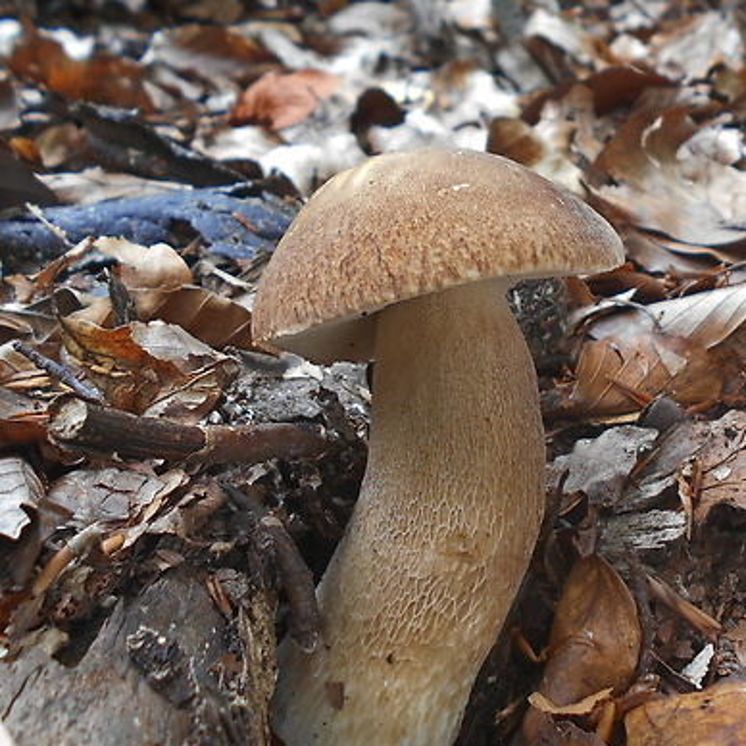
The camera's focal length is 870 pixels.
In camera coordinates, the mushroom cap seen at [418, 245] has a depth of 15.9 cm.
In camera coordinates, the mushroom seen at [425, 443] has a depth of 19.6 cm.
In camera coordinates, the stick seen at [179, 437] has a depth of 17.6 cm.
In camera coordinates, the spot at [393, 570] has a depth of 19.8 cm.
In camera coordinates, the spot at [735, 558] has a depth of 22.2 cm.
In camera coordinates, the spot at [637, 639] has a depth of 19.9 cm.
